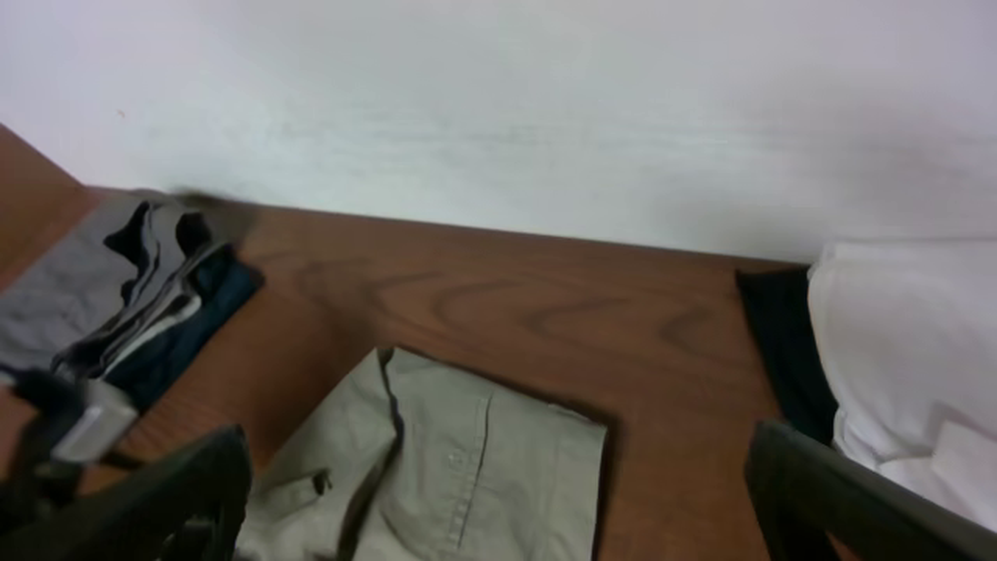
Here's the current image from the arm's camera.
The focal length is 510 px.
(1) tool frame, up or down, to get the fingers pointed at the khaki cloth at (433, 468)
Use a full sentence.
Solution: In the tool frame, the vertical direction toward the khaki cloth at (433, 468) is down.
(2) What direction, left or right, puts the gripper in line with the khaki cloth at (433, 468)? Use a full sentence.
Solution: The khaki cloth at (433, 468) is positioned to the gripper's left.
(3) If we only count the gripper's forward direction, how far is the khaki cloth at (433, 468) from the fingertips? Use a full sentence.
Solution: The approach depth from the fingertips to the khaki cloth at (433, 468) is about 274 millimetres.
